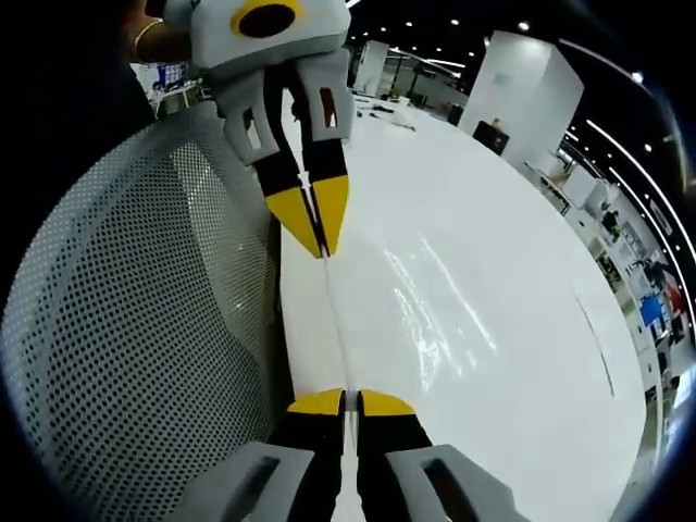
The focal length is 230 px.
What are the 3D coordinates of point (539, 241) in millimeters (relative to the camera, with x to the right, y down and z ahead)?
(474, -92, 421)

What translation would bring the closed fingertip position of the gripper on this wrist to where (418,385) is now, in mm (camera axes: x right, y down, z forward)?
(48, 36, 48)

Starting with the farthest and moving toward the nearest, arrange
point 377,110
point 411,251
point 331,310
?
point 377,110, point 411,251, point 331,310

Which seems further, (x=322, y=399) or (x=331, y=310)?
(x=331, y=310)

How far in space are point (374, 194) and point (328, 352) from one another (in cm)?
26.1

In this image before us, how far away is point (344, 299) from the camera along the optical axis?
0.214 meters

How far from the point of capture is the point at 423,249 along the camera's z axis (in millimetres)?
284

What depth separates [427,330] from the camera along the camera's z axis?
212mm

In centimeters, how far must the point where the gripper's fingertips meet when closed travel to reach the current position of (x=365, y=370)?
5.3

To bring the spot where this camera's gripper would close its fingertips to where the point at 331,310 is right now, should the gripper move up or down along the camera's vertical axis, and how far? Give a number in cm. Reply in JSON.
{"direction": "up", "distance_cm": 2.7}

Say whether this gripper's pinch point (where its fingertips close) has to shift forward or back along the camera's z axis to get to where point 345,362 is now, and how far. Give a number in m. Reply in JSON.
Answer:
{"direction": "forward", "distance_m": 0.046}

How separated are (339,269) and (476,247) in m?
0.230

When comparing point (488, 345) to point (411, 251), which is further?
point (411, 251)

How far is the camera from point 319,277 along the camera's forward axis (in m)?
0.224

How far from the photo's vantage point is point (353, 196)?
0.328m

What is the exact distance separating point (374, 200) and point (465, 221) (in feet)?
0.566

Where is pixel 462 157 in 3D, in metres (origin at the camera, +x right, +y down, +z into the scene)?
(0.410, -0.441, 0.672)

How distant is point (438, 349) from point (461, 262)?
142 millimetres

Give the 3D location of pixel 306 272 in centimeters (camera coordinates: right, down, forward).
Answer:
(-4.2, -0.6, 22.4)

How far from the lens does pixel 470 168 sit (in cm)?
60.4

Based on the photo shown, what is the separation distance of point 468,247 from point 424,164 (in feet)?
0.968

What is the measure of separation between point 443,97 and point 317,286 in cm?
559.3

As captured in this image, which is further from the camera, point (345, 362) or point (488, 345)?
point (488, 345)

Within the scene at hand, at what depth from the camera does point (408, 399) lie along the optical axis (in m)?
0.166

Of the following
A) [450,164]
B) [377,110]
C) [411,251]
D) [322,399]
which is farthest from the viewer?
[377,110]

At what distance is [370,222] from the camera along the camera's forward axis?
295 millimetres

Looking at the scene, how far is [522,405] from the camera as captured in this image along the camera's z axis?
172 millimetres
